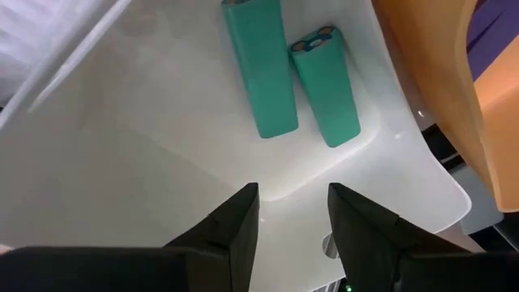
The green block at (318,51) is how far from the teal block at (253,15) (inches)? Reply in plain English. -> The teal block at (253,15) and the green block at (318,51) sit about 1.5 in from each other.
